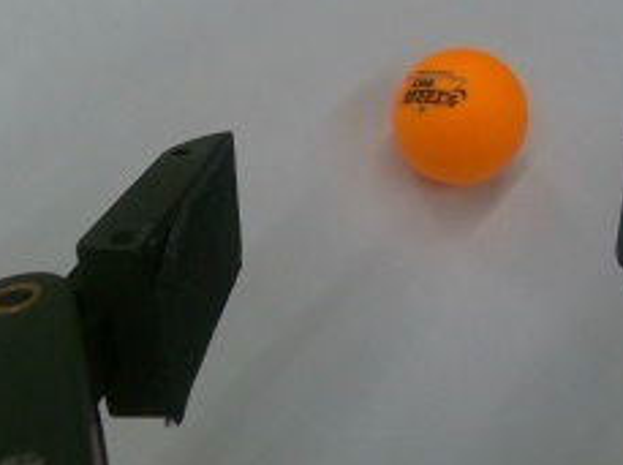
The orange ball @ <461, 99> width?
Answer:
3.7 centimeters.
Estimate how far from the lens the orange ball @ <461, 99> is.
Answer:
15.9 centimeters.
